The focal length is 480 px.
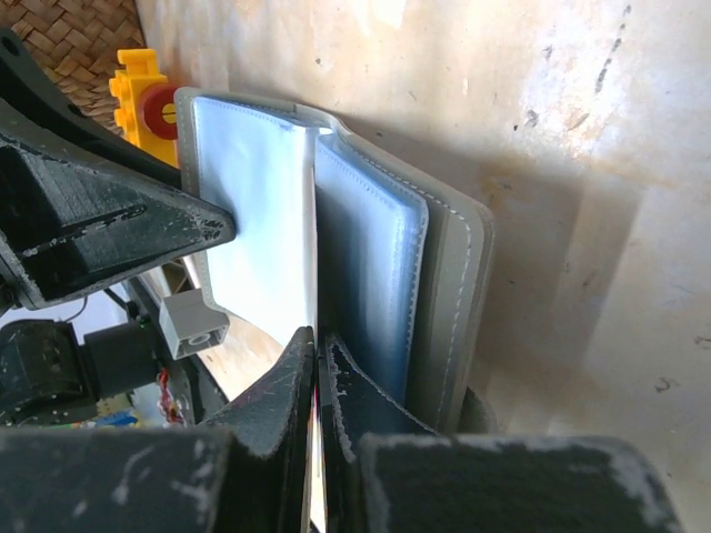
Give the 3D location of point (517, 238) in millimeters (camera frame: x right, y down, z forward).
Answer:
(35, -6, 107)

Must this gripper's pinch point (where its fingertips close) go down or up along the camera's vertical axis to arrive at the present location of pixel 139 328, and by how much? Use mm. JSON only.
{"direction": "down", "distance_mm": 35}

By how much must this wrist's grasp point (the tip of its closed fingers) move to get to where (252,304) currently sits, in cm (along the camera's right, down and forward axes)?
(-3.3, -0.5, 5.5)

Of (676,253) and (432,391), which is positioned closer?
(676,253)

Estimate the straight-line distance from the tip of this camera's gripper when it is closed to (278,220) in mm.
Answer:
46

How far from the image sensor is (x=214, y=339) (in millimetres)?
301

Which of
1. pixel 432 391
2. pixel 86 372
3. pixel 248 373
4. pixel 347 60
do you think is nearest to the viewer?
pixel 432 391

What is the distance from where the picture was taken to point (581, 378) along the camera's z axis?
4.02 inches

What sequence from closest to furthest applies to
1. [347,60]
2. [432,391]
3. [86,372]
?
[432,391] → [347,60] → [86,372]

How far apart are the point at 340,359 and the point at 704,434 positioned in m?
0.069

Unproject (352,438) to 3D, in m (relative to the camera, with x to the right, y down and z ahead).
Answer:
(-0.001, 0.025, 0.069)

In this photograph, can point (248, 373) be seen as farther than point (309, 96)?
Yes

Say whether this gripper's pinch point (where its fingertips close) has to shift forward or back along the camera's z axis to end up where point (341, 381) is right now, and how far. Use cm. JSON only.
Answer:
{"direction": "back", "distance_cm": 5.1}

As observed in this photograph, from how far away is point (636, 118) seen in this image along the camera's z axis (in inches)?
3.23

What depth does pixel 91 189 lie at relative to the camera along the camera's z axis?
0.576ft

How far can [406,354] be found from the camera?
108mm

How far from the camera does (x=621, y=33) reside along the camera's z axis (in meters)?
0.080

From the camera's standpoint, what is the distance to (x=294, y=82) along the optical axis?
6.44 inches

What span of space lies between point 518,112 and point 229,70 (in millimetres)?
146

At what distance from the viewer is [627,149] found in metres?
0.084

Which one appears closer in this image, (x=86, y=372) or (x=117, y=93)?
(x=117, y=93)

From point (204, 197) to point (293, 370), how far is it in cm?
12.1

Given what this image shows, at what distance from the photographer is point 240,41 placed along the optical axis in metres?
0.188

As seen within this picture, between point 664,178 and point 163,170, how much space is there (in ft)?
0.588

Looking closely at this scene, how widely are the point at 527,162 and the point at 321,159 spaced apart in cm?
5.9

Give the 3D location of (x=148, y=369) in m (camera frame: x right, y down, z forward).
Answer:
(-0.189, 0.094, 0.427)

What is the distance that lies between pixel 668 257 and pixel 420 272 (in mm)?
44
